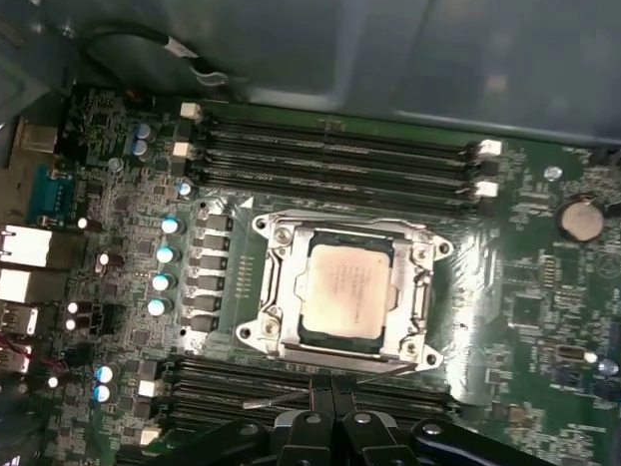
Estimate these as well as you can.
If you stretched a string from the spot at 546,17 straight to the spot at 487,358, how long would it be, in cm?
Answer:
Best guess: 15.1 centimetres.
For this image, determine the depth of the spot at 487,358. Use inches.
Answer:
It's 7.8 inches away.
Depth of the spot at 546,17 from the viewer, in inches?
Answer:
Roughly 4.9 inches.
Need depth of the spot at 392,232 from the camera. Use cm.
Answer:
It's about 20.3 centimetres away.
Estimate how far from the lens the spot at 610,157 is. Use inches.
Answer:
Maybe 8.2 inches.
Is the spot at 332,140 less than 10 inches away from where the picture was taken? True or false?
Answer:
true
